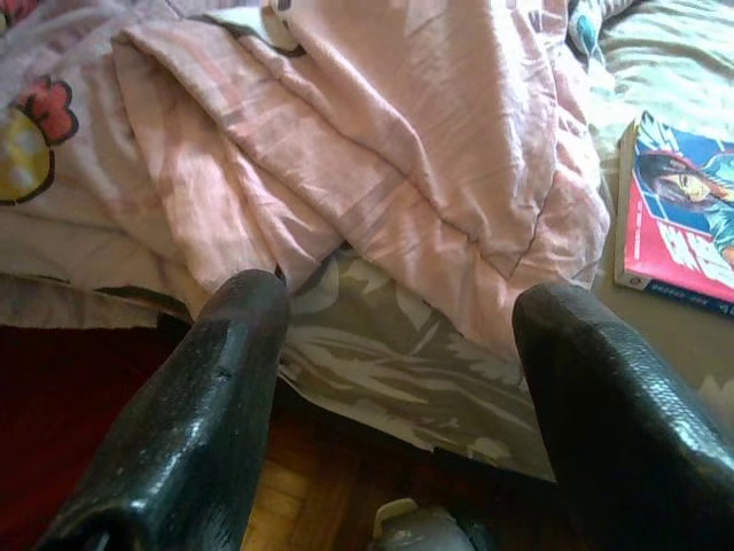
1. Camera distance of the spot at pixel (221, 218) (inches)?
10.7 in
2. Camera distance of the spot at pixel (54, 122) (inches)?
11.2 in
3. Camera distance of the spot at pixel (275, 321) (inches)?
3.4 in
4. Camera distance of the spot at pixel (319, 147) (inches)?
11.4 in
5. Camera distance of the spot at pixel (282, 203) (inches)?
11.1 in
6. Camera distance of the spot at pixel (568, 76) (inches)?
13.7 in
